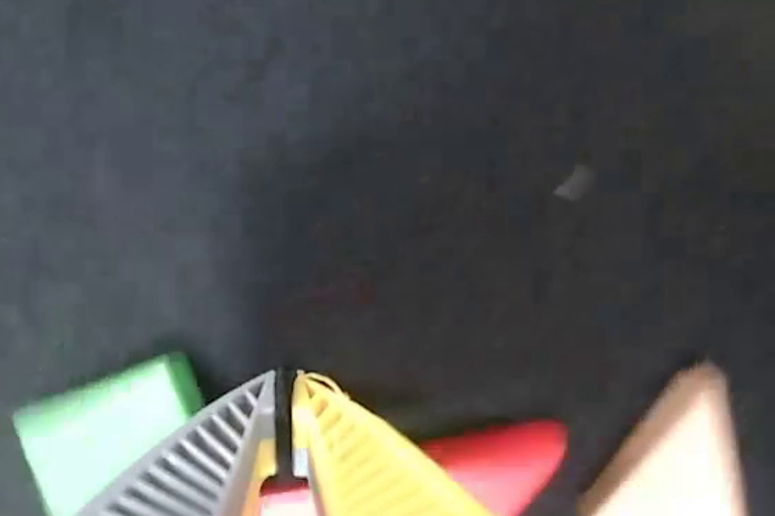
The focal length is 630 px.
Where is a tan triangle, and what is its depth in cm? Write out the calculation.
Location: (672, 497)
Edges: (578, 514), (745, 488)
Apparent size = sqrt((745 - 578)^2 + (514 - 488)^2) = 169 px
Real size: about 3.0 cm
Distance from the camera = focal length * real size / apparent size = 630 * 3.0 / 169 = 11.2 cm
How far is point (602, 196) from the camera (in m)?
0.10
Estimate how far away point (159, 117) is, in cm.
10.6
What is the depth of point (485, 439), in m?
0.12
